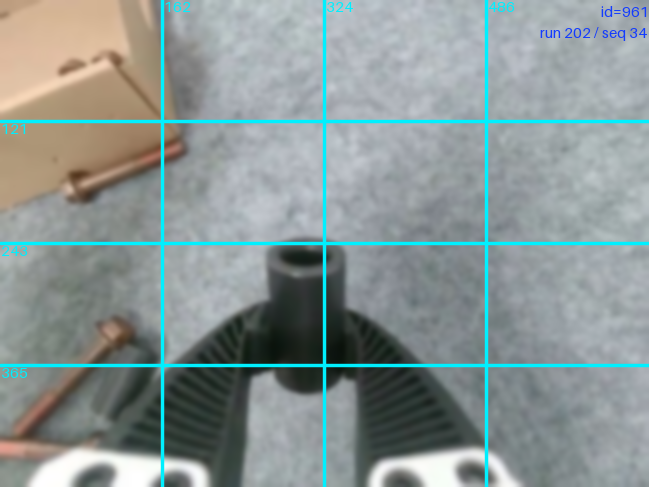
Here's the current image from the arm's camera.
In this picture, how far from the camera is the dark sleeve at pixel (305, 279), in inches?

4 inches, roughly.

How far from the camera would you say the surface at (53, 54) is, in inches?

Looks like 13 inches.

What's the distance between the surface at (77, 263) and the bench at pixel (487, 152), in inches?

About 9 inches apart.

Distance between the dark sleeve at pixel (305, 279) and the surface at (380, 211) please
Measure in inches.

Looks like 6 inches.

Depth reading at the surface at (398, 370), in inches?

Depth: 4 inches.

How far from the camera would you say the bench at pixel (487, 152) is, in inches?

Close to 10 inches.

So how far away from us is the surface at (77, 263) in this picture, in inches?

It's roughly 10 inches from the lens.

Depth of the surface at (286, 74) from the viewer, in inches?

Roughly 11 inches.

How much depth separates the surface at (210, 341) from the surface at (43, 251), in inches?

7 inches more distance.

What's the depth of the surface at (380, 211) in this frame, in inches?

10 inches or so.

